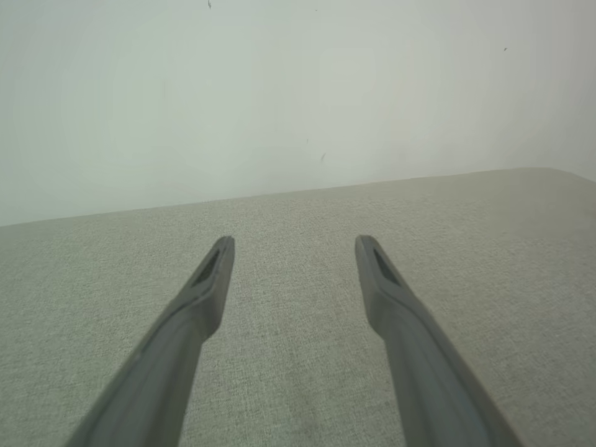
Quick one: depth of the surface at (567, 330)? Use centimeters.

21.9cm

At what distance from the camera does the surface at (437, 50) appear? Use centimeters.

57.6cm

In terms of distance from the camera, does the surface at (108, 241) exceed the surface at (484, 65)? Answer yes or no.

no

